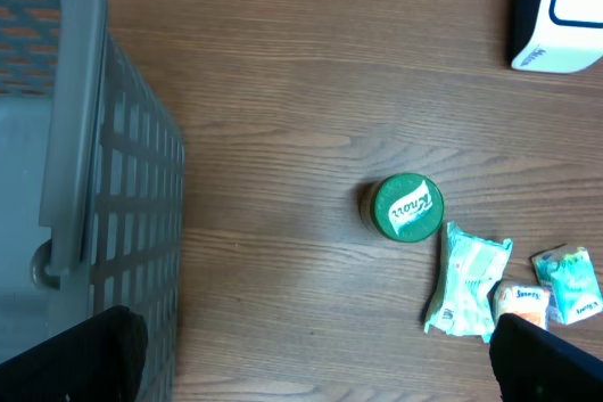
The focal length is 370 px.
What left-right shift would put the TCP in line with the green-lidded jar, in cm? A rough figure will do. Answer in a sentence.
I need to move sideways to line up with the green-lidded jar, and the move is 8 cm to the right.
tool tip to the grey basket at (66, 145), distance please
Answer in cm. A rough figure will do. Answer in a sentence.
The grey basket is located 13 cm from the end effector's fingertips.
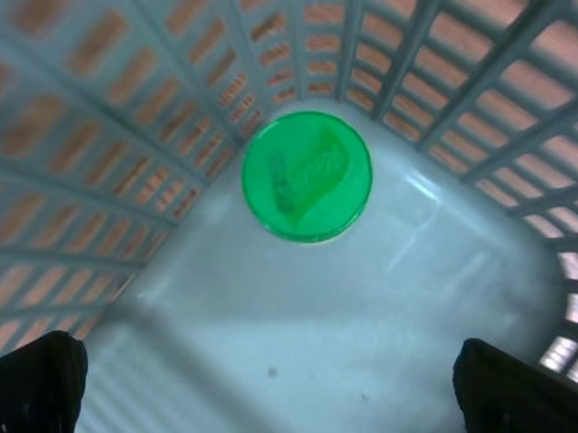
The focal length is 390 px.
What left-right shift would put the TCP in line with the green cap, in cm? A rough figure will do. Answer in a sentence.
I need to move sideways to line up with the green cap, and the move is 2 cm to the right.
